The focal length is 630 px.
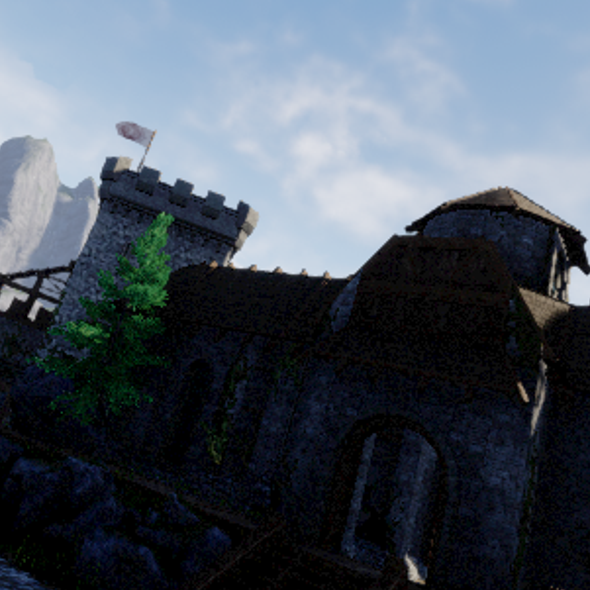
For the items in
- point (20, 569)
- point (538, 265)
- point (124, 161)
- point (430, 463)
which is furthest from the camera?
point (124, 161)

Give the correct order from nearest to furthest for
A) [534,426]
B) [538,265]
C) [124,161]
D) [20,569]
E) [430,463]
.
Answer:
[20,569]
[534,426]
[538,265]
[430,463]
[124,161]

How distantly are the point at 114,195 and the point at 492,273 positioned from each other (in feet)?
107

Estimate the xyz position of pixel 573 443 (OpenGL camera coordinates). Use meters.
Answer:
(7.53, -3.89, -18.26)

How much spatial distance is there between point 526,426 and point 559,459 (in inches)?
121

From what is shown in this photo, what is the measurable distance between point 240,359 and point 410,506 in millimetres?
8328

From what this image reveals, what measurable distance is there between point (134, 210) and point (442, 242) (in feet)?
100

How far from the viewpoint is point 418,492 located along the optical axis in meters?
25.5

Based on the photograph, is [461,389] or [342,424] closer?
[461,389]

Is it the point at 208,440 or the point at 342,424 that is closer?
the point at 342,424

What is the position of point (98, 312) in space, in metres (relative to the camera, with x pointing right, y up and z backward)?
(-7.56, -0.55, -24.02)

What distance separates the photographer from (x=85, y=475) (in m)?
16.6

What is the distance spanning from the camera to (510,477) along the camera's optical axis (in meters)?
15.8

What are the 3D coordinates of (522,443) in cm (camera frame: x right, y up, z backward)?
(538, -341, -1594)

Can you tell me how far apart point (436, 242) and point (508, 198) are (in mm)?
5541

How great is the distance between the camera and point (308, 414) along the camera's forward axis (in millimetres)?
18807

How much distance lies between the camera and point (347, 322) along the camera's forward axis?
63.4ft

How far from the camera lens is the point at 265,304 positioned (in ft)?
82.9

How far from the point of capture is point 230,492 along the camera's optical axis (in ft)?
73.0

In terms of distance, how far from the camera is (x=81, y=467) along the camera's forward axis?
16.7 m

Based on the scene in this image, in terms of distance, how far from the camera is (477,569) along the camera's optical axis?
15476 millimetres

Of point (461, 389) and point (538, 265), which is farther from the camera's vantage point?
point (538, 265)

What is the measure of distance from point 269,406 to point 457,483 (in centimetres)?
827
